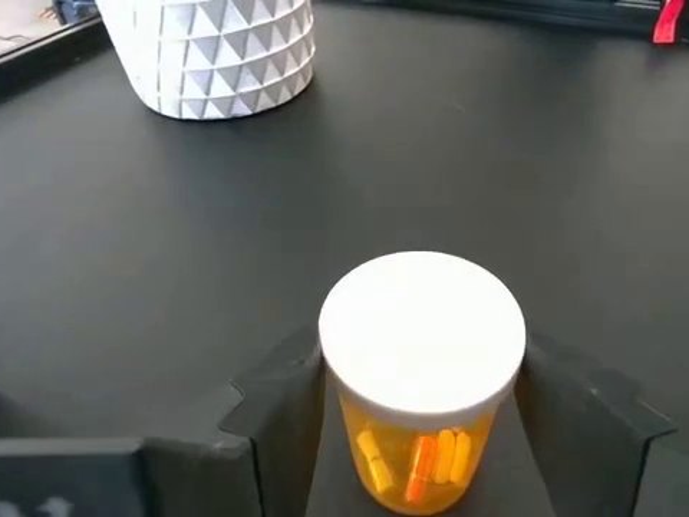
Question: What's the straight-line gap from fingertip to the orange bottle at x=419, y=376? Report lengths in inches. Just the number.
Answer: 0.8

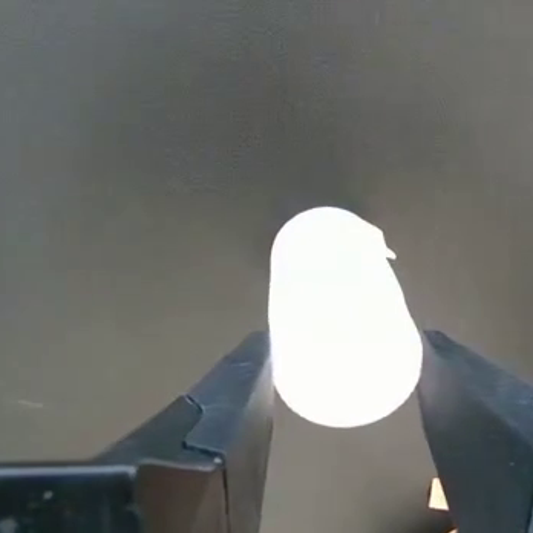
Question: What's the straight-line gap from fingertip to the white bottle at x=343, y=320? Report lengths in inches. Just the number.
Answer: 0.8

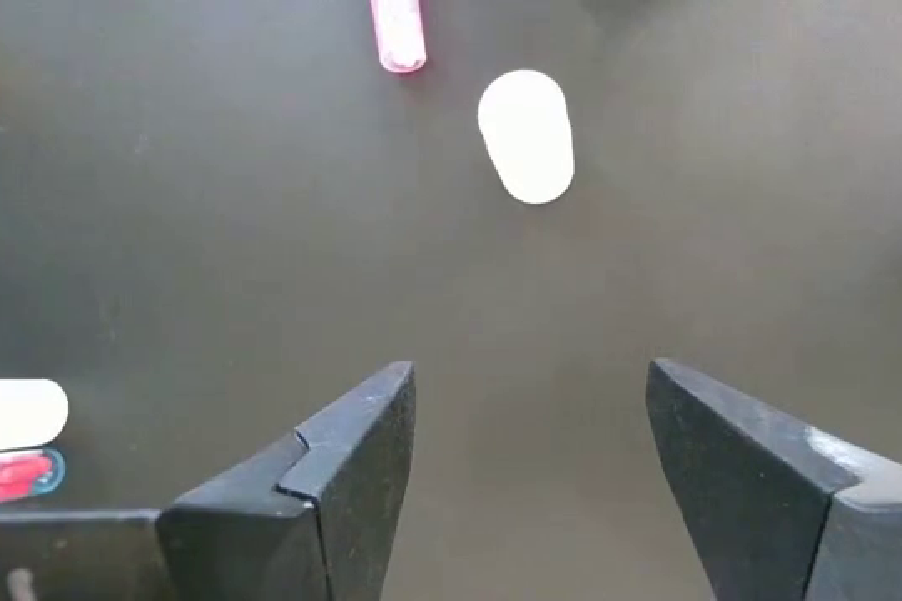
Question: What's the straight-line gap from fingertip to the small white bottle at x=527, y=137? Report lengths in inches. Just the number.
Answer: 4.5

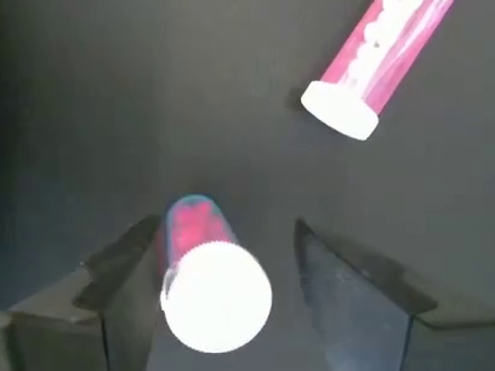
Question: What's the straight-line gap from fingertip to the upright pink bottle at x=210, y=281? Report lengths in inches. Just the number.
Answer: 0.8

